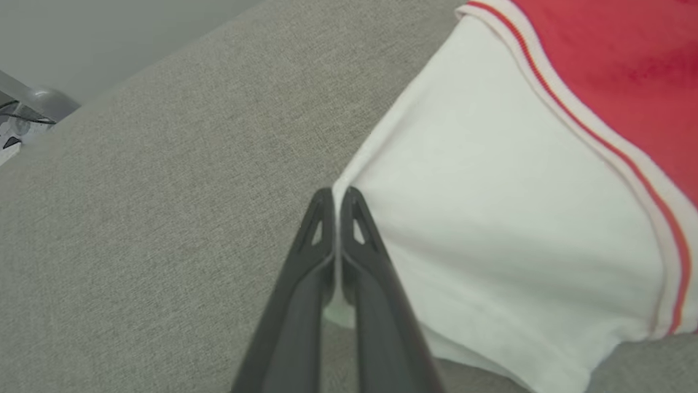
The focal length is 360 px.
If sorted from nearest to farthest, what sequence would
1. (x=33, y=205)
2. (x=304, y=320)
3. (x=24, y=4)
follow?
(x=304, y=320) < (x=33, y=205) < (x=24, y=4)

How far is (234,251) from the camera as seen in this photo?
192mm

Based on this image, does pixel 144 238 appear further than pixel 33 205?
No

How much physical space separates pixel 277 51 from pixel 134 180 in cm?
13.1

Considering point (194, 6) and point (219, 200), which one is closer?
point (219, 200)

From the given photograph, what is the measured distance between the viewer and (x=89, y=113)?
272mm

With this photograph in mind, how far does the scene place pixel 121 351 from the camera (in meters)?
0.187

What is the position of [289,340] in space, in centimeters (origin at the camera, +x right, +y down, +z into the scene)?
(-1.1, 2.6, 6.4)

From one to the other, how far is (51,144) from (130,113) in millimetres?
81

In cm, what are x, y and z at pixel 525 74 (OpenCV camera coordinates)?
(8.2, -5.7, 16.7)

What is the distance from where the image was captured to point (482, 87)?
0.164 metres

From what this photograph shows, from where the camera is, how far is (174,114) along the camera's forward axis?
239 millimetres

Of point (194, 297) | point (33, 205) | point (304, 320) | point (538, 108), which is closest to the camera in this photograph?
point (304, 320)

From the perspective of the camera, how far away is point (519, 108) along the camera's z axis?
0.161 metres

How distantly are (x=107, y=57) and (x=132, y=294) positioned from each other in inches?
16.80

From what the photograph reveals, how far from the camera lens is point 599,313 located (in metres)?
0.148

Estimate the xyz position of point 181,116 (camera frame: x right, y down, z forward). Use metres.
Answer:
(-0.117, -0.056, 0.237)

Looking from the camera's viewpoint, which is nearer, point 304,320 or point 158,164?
point 304,320

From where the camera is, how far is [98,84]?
1.607 ft

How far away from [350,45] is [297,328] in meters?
0.203

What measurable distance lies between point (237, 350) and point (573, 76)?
8.14 inches

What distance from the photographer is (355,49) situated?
225 mm

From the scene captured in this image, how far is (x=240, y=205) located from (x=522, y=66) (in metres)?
0.161
